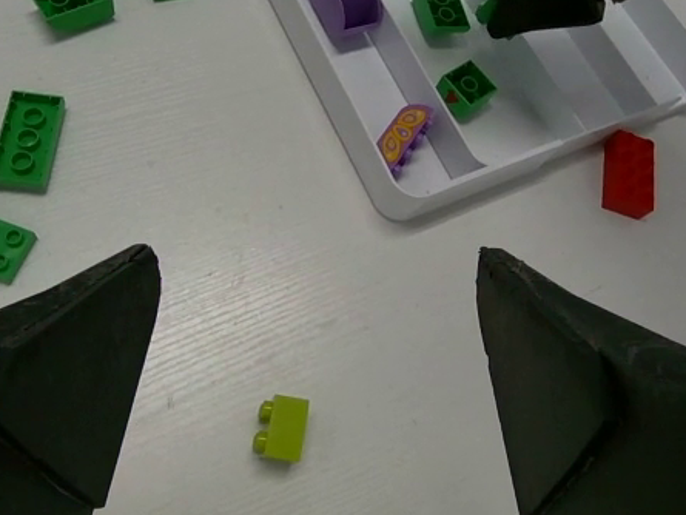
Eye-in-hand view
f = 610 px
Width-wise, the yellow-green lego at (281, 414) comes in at 2.0 centimeters.
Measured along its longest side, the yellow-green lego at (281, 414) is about 3.1 centimeters.
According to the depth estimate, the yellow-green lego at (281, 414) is 32.2 centimeters from the camera.
